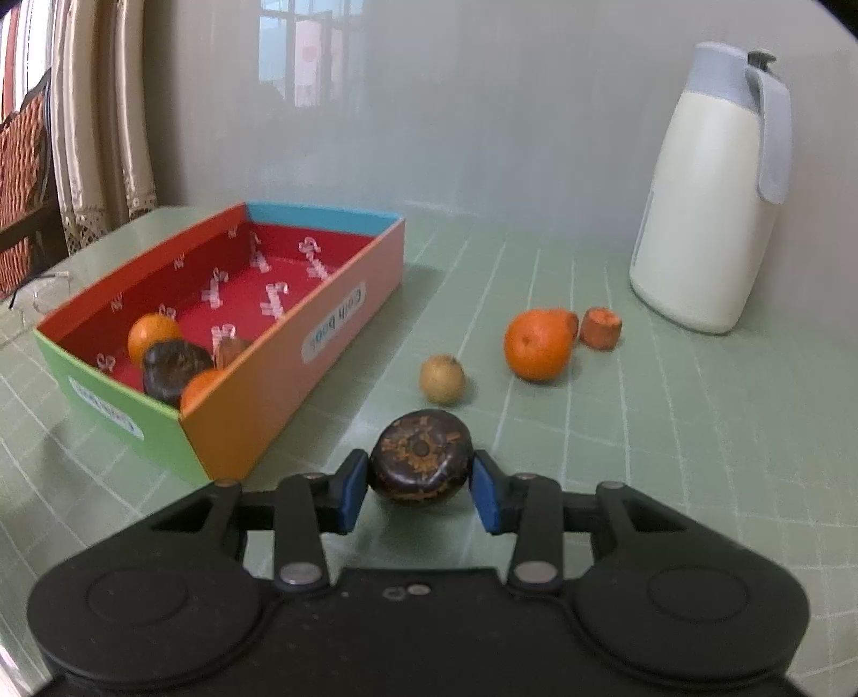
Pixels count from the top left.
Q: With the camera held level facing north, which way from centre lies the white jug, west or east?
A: East
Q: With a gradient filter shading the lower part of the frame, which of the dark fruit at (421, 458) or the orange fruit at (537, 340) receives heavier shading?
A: The dark fruit
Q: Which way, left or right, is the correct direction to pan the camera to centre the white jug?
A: Right
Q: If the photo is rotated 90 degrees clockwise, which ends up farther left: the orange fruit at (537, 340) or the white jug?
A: The orange fruit
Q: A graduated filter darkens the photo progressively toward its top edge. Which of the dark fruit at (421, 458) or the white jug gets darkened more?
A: The white jug
